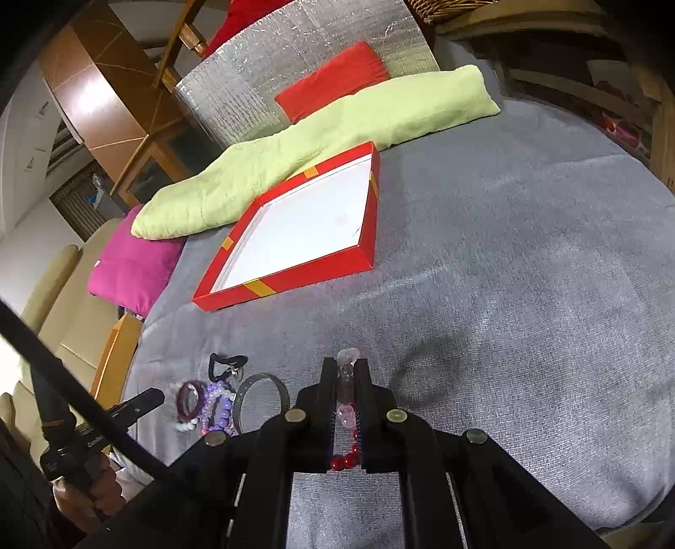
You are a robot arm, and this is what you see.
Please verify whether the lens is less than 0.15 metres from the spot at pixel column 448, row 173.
No.

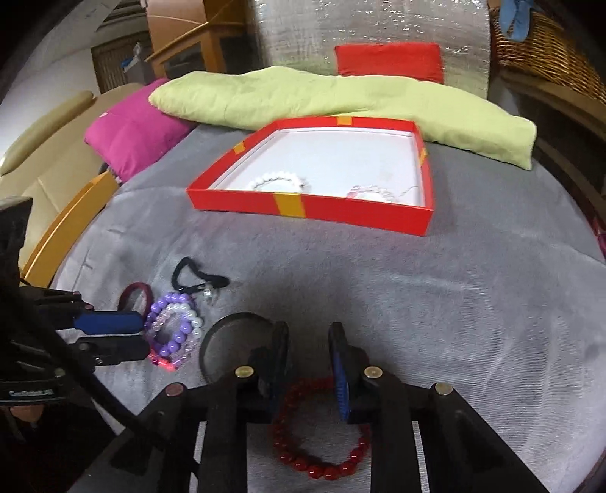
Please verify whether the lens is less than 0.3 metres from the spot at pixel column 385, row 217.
Yes.

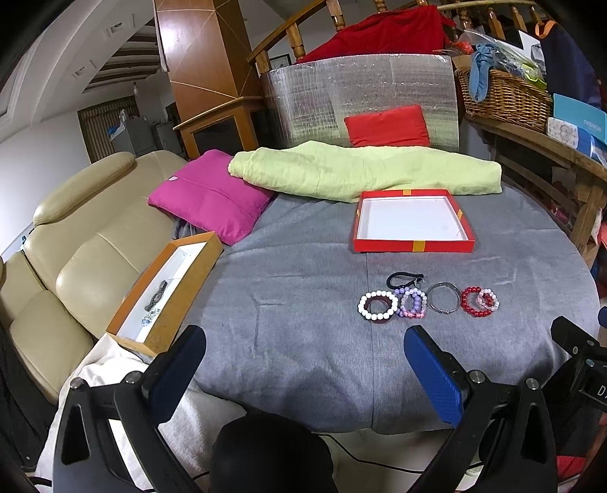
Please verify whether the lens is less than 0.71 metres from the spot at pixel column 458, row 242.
Yes.

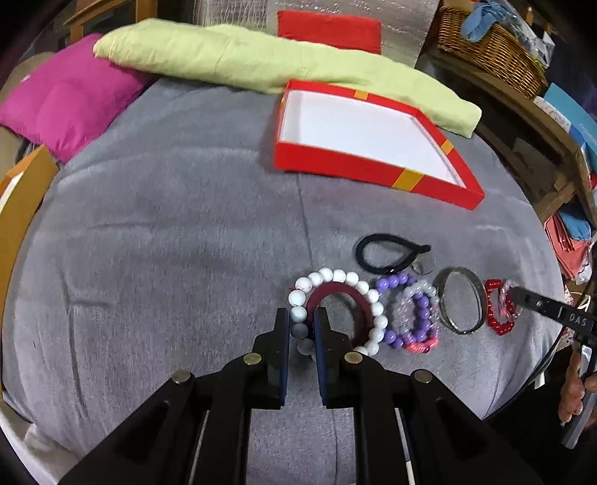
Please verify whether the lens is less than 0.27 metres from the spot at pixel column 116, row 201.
Yes.

